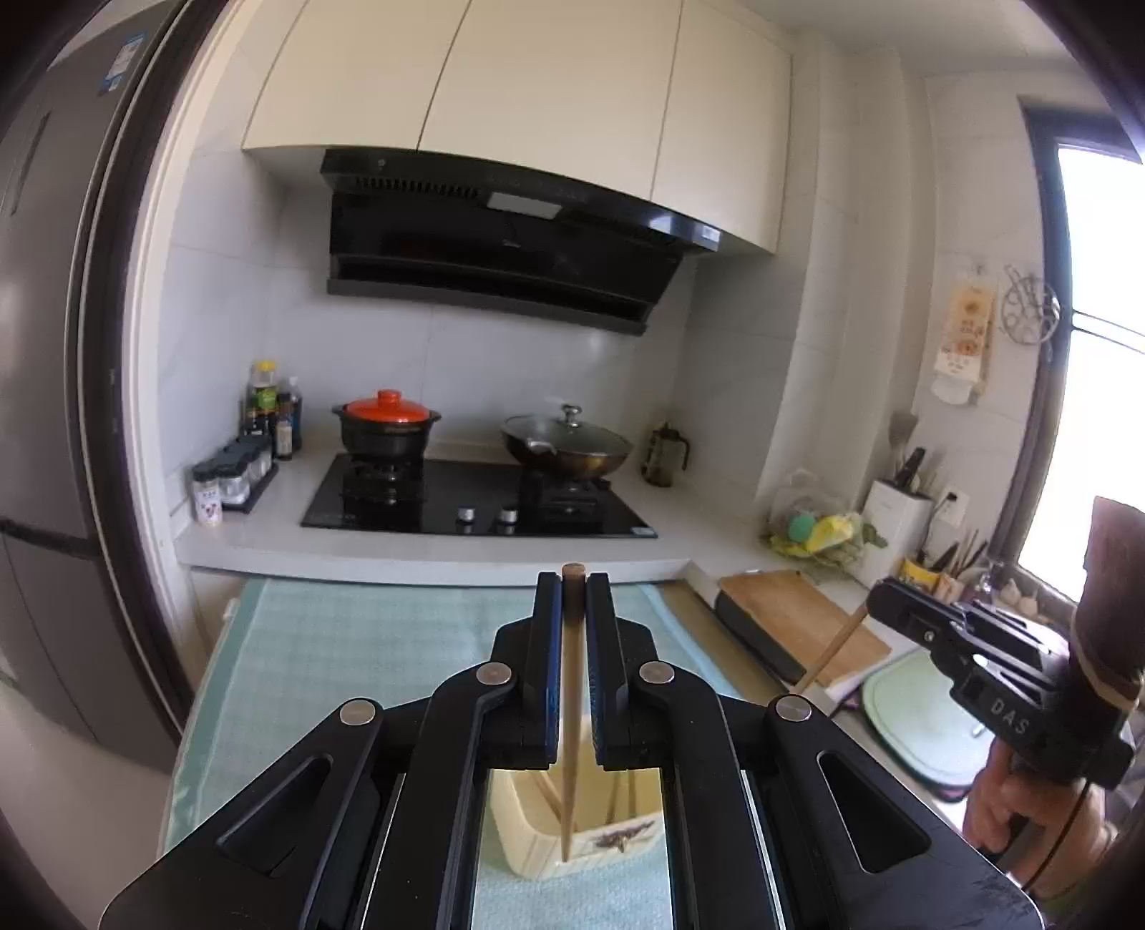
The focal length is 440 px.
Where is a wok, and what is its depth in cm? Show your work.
Pixel: (567, 446)
Endpoints: (502, 424), (626, 458)
Span in the image = sqrt((626 - 502)**2 + (458 - 424)**2) = 129 px
True span ~ 30.0 cm
Depth = focal length * true span / span in the image = 440 * 30.0 / 129 = 102.3 cm
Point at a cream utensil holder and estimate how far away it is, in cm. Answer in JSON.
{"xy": [580, 851], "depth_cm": 27.1}
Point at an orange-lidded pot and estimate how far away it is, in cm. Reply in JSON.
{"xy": [386, 431], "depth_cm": 85.1}
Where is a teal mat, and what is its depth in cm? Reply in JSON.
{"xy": [344, 664], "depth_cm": 51.4}
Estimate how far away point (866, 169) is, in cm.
76.8
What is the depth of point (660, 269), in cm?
106.2
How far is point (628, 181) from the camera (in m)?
0.78
